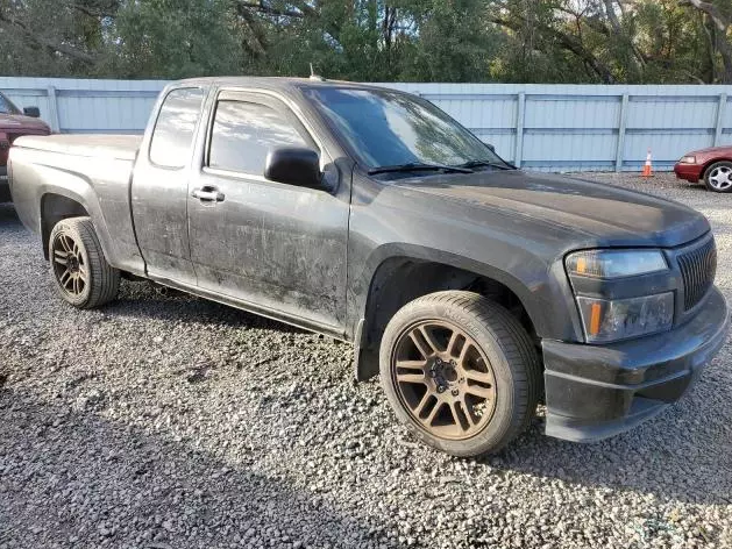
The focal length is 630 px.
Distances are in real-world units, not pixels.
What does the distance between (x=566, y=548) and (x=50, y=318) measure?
13.6 feet

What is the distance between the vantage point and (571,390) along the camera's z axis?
267 cm

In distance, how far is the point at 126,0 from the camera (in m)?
19.1

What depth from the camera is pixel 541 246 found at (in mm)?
2688

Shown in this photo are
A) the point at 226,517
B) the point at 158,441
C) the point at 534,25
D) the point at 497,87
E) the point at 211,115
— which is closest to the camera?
the point at 226,517

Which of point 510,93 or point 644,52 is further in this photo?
point 644,52

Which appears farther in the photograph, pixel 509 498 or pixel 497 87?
pixel 497 87

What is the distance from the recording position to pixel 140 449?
3.07 metres

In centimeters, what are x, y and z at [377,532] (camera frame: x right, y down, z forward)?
(5, 104, 253)

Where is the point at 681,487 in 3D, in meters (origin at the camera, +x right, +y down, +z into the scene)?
(1.44, 0.97, 2.85)

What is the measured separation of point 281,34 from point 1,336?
761 inches

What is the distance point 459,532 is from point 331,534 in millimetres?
518

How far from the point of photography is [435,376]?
311 centimetres

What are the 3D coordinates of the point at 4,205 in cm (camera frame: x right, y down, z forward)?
(-586, -112, 1018)

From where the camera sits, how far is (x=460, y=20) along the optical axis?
18693 mm

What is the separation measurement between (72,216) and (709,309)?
15.6 ft

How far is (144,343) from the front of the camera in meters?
4.39

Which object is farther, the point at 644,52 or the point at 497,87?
the point at 644,52

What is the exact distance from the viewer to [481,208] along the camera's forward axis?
291cm

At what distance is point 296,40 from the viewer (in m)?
20.8

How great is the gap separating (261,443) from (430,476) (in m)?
0.86

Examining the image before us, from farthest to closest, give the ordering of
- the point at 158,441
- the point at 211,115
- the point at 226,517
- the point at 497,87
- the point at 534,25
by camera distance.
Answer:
the point at 534,25 > the point at 497,87 > the point at 211,115 > the point at 158,441 > the point at 226,517

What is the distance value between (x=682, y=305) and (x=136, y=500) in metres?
2.55
